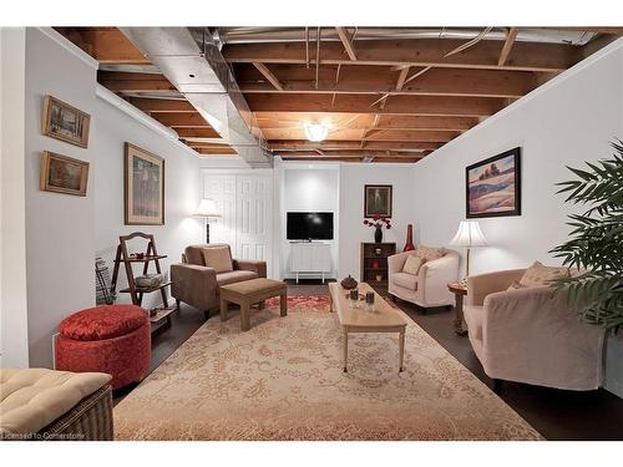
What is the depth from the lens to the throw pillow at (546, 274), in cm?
225.0
